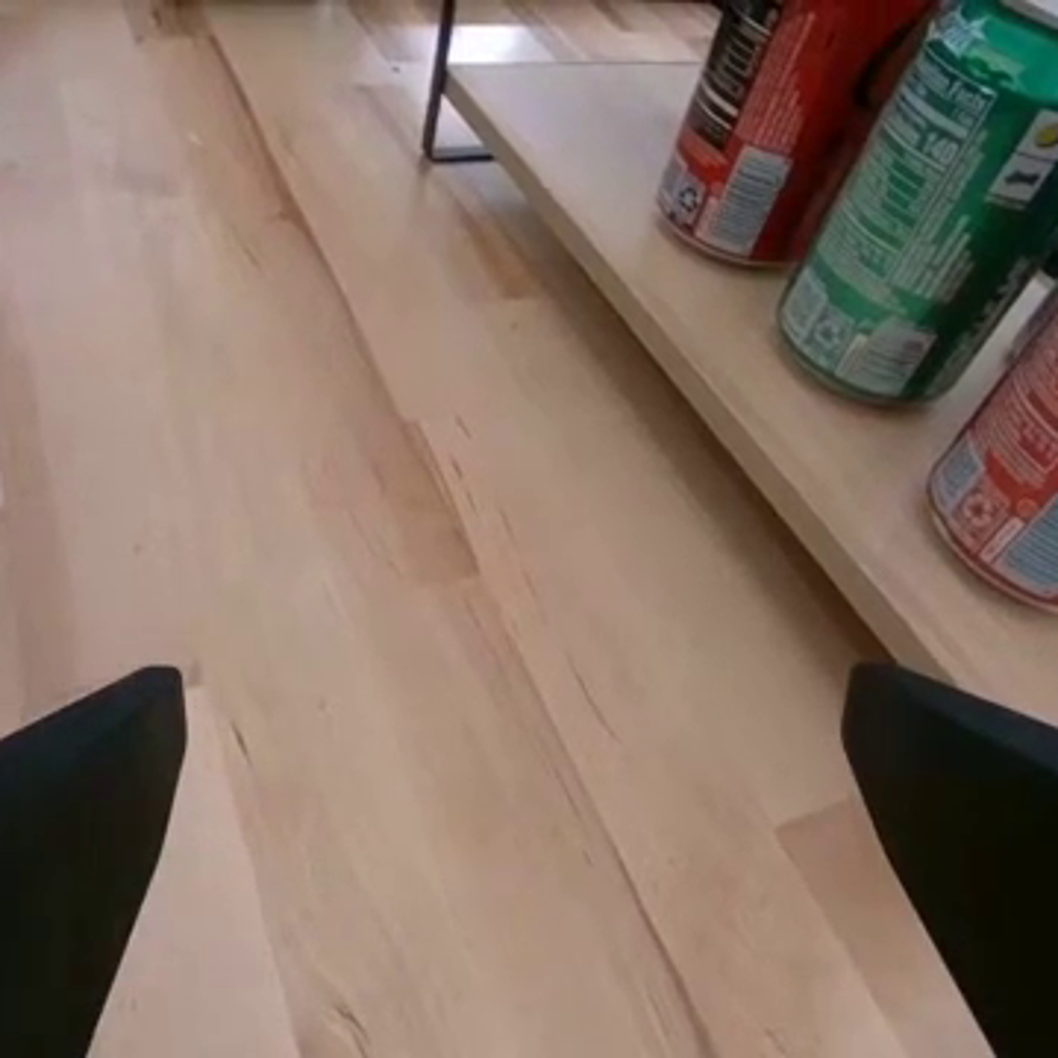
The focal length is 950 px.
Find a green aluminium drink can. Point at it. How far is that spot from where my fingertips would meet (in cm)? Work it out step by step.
Where the fingertips would meet: at (531, 698), depth: about 10.9 cm
Green aluminium drink can: at (1021, 101), depth: about 24.4 cm
Ahead = object depth - fingertip depth = 24.4 - 10.9 = 13.5 cm
Right of the fingertips: about 14.0 cm
Down from the fingertips: about -13.1 cm
Distance = sqrt(ahead^2 + right^2 + down^2) = sqrt(13.5^2 + 14.0^2 + (-13.1)^2) = 23.4 cm
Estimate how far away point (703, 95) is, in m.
0.343
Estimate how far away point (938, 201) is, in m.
0.267
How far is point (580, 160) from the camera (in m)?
0.410
